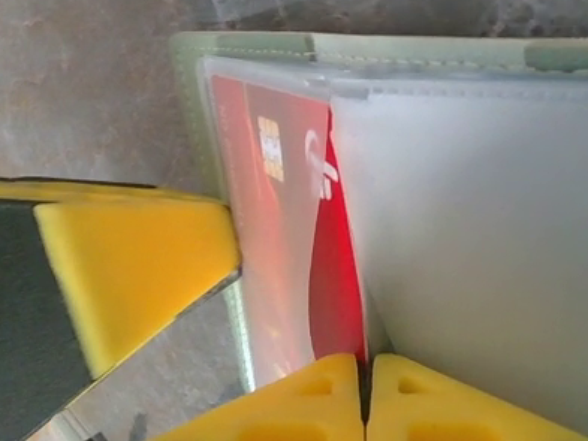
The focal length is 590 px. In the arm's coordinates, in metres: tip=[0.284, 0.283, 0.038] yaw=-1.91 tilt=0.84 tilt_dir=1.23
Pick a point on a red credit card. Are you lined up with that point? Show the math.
Red credit card: at (283, 265)
Spot straight below the gripper: (450, 328)
Offset right in the image: about -0.035 m
Offset up in the image: about 0.000 m
Image right, in the arm's axes = (cos(yaw), sin(yaw)) = (cos(-1.91), sin(-1.91)) = (-0.333, -0.943)
Image up, in the arm's axes = (-sin(yaw), cos(yaw)) = (0.943, -0.333)
Move = offset right * image right + offset up * image up = -0.035 * (-0.333, -0.943) + 0.000 * (0.943, -0.333) = (0.012, 0.033) m
Goal = tip + move = (0.284, 0.283) + (0.012, 0.033) = (0.296, 0.316) m
Length of the move = sqrt(0.012^2 + 0.033^2) = 0.035 m
Lined up (within 0.02 m)? 0.035 >= 0.02, so no
